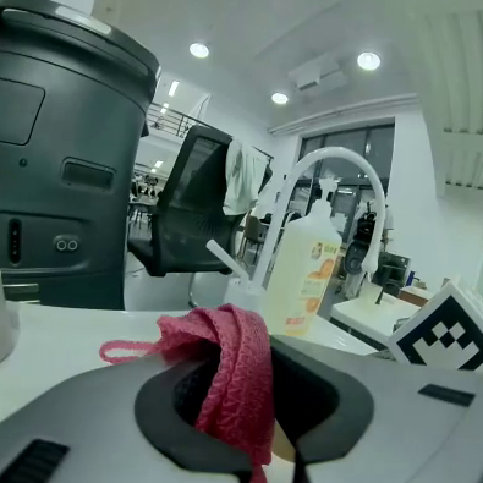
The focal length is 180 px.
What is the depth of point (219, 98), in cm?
502.4
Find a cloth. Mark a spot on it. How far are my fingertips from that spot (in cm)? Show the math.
Where the fingertips would meet: pixel (259, 332), depth ~ 11.0 cm
Cloth: pixel (245, 162), depth ~ 67.8 cm
Forward = object depth - fingertip depth = 67.8 - 11.0 = 56.8 cm
Right of the fingertips ~ -1.5 cm
Down from the fingertips ~ -38.2 cm
Distance = sqrt(forward**2 + right**2 + down**2) = sqrt(56.8**2 + (-1.5)**2 + (-38.2)**2) = 68.5 cm
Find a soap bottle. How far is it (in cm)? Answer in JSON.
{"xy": [308, 253], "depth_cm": 28.7}
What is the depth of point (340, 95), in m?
4.279
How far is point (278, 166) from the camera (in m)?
6.641
